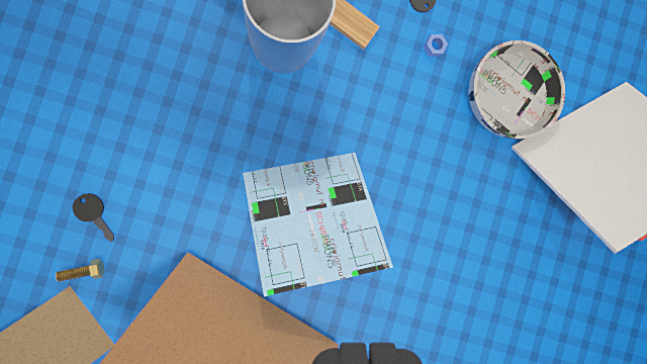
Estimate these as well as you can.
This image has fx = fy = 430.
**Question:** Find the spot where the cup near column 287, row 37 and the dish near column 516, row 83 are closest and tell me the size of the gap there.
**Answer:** roughly 131 millimeters

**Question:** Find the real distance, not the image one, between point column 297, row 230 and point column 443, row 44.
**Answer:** roughly 197 millimeters

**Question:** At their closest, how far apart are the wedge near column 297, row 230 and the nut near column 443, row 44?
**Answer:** roughly 105 millimeters

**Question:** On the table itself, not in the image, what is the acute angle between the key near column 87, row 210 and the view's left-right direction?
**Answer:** roughly 46 degrees

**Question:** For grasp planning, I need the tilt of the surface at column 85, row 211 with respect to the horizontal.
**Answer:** roughly 0 degrees

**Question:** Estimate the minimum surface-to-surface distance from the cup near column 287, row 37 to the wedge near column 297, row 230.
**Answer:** roughly 73 millimeters

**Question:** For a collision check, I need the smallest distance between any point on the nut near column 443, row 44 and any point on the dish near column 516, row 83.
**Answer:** roughly 29 millimeters

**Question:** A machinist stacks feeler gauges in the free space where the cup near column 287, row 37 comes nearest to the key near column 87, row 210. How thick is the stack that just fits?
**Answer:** roughly 162 millimeters

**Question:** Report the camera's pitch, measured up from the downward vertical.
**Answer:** roughly 8 degrees

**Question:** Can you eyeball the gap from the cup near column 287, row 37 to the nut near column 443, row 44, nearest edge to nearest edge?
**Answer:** roughly 94 millimeters

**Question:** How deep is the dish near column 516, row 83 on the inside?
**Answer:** roughly 16 millimeters

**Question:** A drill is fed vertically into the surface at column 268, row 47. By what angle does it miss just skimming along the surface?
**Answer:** roughly 1 degree

